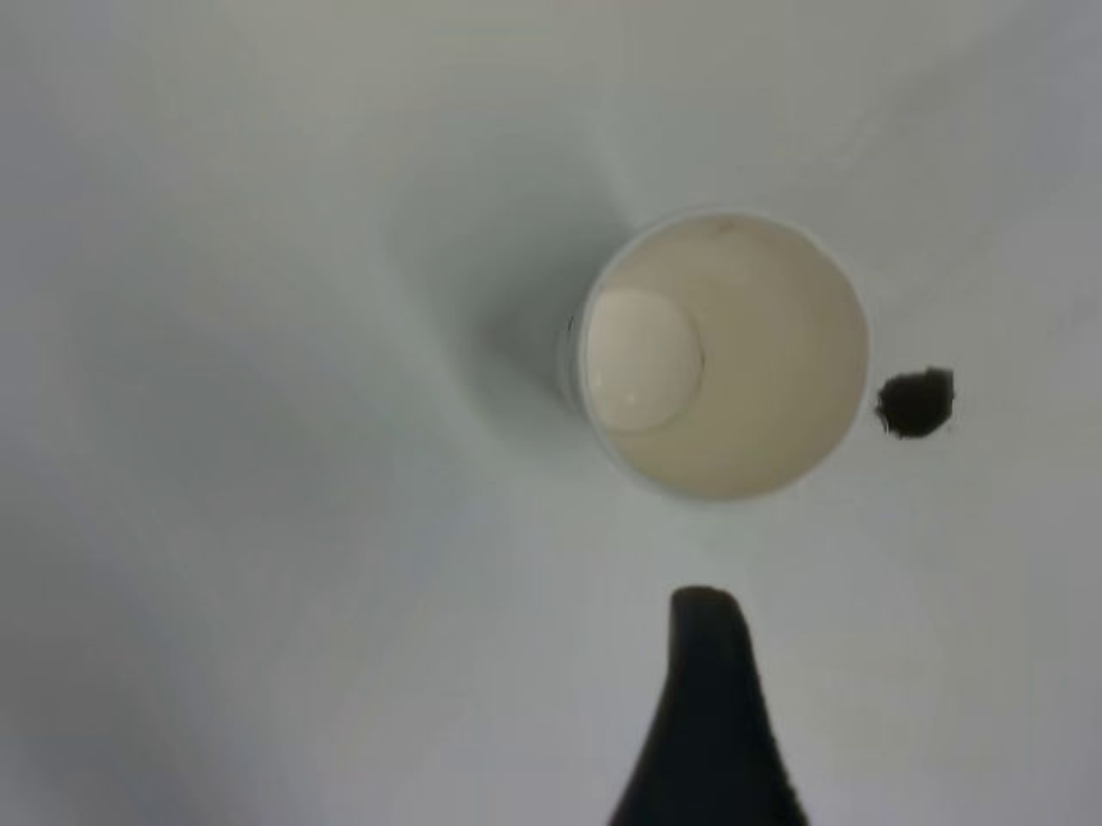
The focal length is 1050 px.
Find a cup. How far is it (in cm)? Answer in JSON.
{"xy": [724, 353], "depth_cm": 40.1}
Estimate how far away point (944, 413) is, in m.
0.458
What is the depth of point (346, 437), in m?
0.407
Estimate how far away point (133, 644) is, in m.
0.395
